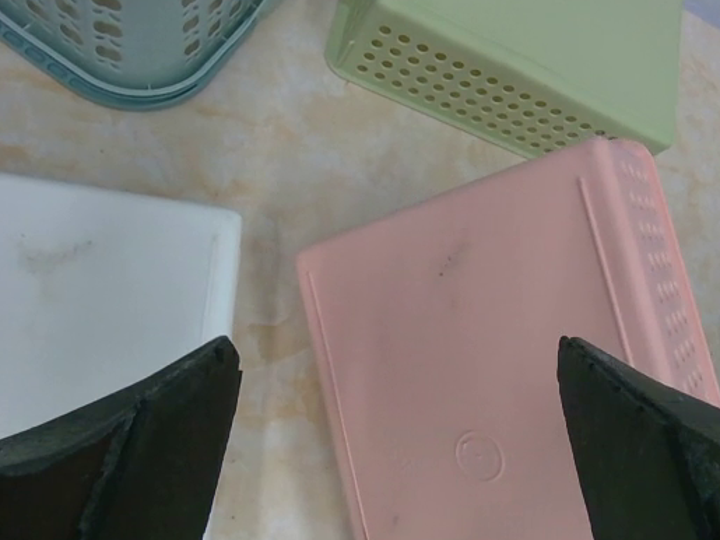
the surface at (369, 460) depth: 271 millimetres
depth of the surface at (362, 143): 431 millimetres
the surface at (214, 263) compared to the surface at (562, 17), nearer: The surface at (214, 263)
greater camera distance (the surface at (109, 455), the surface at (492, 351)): The surface at (492, 351)
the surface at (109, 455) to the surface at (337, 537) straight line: 319 millimetres
